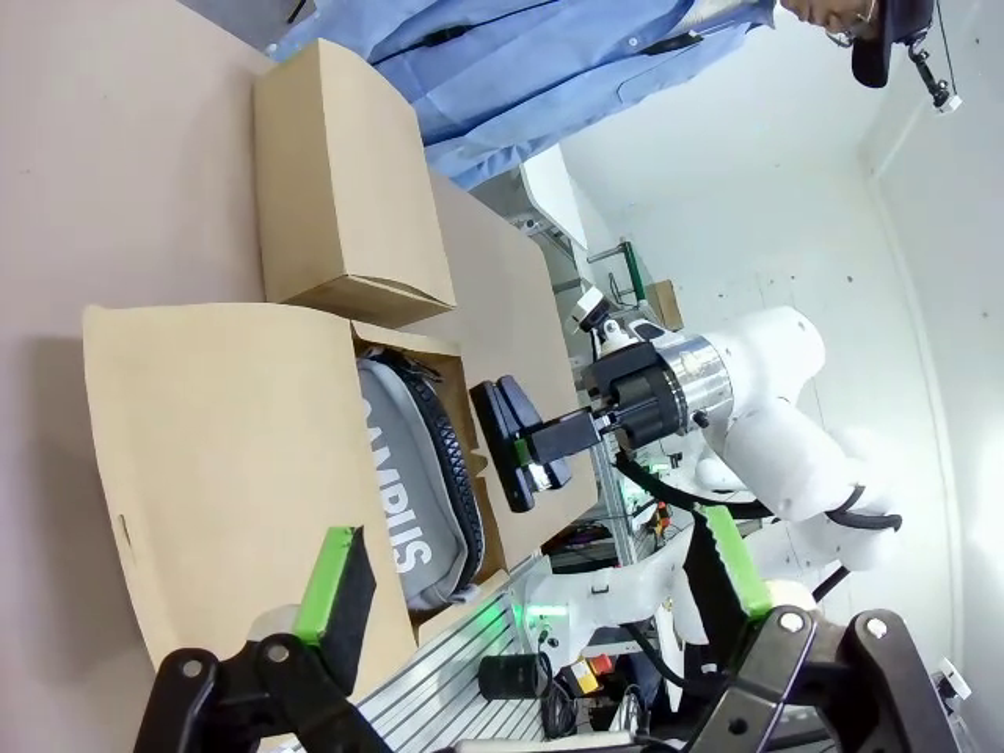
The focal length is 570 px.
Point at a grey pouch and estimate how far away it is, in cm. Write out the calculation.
Location: (430, 505)
Opposite edges: (398, 353), (450, 600)
Size in pixels = √((450 − 398)² + (600 − 353)²) = 252 px
True size ≈ 20.7 cm
Distance = focal length × true size / size in pixels = 570 × 20.7 / 252 = 46.8 cm
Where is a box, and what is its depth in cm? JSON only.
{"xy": [347, 207], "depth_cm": 41.9}
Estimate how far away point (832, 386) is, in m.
2.912
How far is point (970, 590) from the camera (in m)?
2.389
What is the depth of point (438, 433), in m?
0.439
